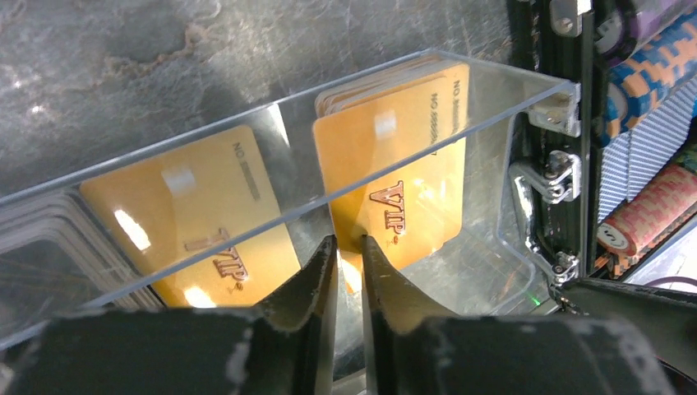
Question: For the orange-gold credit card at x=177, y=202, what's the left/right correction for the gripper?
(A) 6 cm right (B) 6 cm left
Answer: B

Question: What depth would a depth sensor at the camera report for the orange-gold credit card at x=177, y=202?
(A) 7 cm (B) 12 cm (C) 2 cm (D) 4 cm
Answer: B

